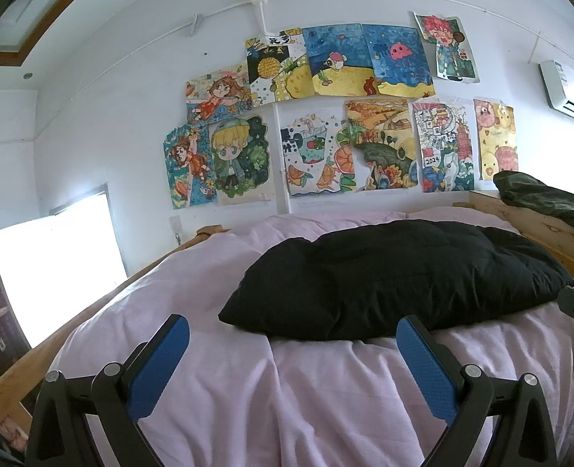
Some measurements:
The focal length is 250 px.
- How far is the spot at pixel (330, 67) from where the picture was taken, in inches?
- Roughly 31.1in.
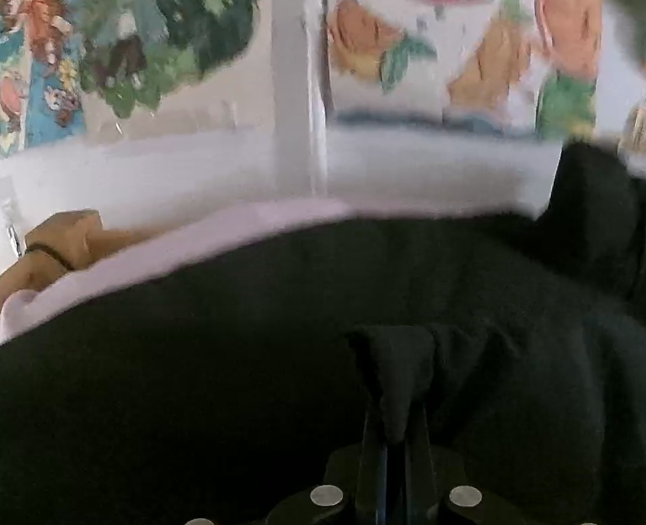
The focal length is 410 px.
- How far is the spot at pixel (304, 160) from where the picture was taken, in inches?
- Roughly 15.9in.
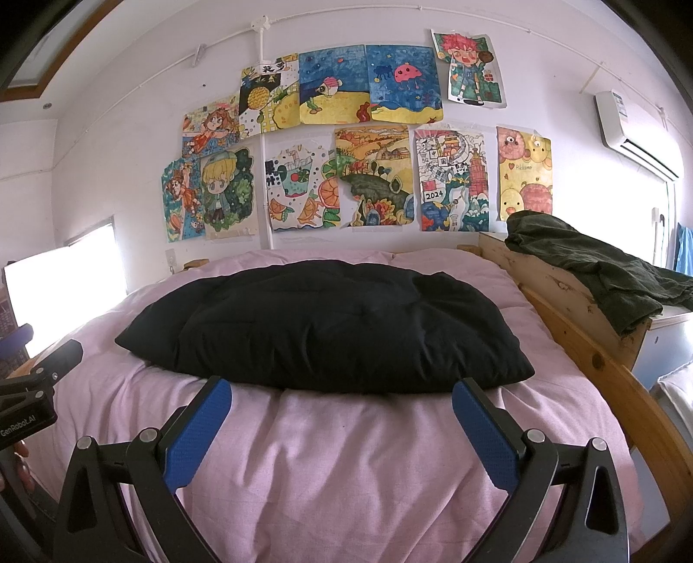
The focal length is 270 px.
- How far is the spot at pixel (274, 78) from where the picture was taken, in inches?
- Roughly 27.9in.
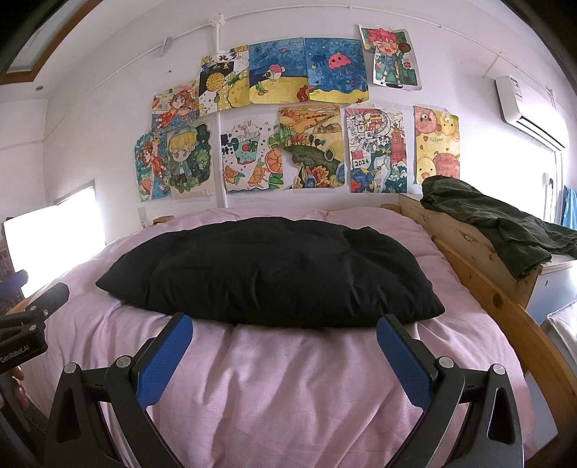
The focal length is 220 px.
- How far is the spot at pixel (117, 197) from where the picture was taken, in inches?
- Roughly 40.9in.
